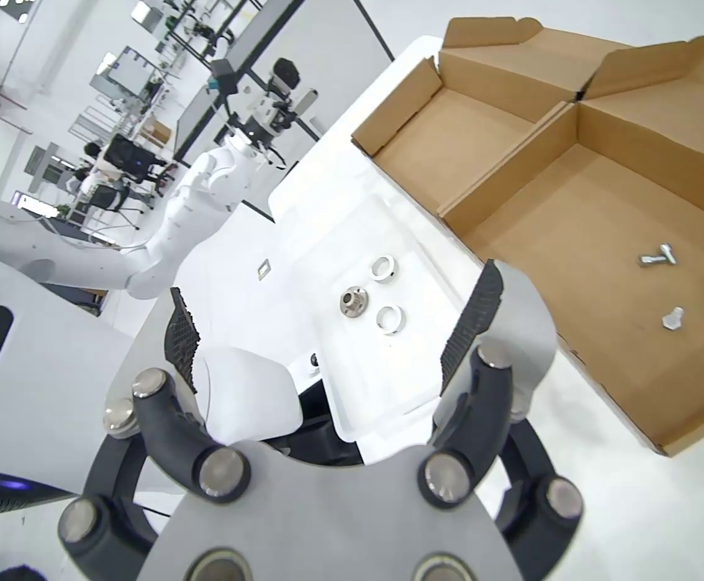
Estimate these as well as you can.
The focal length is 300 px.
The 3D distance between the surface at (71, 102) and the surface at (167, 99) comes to two thousand four hundred seventy-three millimetres.
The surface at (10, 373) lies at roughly two hundred seventy-four millimetres from the camera.
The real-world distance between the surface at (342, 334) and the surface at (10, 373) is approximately four hundred fifteen millimetres.
